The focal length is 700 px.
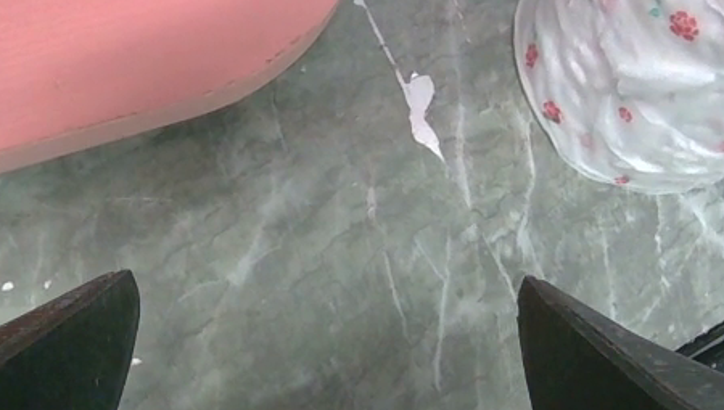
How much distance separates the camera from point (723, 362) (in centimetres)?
26.4

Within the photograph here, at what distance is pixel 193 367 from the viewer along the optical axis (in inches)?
8.50

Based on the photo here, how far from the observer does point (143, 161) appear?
228 millimetres

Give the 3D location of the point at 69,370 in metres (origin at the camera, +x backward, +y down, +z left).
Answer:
(-0.114, 0.027, 0.048)

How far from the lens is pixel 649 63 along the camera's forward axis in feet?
0.69

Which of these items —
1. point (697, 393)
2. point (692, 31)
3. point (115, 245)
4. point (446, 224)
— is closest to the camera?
point (697, 393)

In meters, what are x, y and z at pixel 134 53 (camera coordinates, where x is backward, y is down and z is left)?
(-0.206, -0.045, 0.068)

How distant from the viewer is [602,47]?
22.3 centimetres

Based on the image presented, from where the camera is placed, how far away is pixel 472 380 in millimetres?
238

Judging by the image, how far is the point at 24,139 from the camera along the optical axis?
0.19m

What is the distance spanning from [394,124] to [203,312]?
9.6 cm

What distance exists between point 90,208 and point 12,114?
0.130 feet

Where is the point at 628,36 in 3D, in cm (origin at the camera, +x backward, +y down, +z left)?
(-21.2, -5.1, -8.1)

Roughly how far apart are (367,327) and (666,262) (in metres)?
0.12

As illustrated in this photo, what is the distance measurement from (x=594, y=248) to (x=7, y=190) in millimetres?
206

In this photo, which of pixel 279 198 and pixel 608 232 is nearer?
pixel 279 198

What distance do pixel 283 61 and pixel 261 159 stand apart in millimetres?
35

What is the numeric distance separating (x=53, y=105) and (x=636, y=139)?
0.615 feet

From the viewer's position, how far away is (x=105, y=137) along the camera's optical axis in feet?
0.68

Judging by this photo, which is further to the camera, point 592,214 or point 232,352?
point 592,214

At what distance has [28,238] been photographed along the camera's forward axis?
212 millimetres

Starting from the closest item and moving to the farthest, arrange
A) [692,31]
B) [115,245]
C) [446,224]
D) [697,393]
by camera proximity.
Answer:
1. [697,393]
2. [692,31]
3. [115,245]
4. [446,224]

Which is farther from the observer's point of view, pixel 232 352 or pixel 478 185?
pixel 478 185
